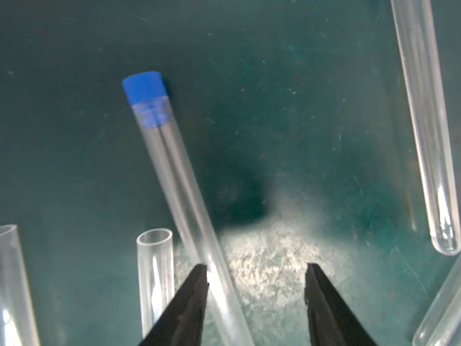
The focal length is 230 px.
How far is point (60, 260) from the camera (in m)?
0.107
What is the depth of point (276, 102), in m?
0.113
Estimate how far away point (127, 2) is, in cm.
9.9
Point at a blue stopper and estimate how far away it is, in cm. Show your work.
Position in the image: (143, 86)
Opposite edges: (125, 92), (162, 82)
Size in the image = sqrt((162 - 125)^2 + (92 - 82)^2) = 38 px
Real size: about 1.7 cm
Depth = focal length * real size / size in the image = 230 * 1.7 / 38 = 10.3 cm
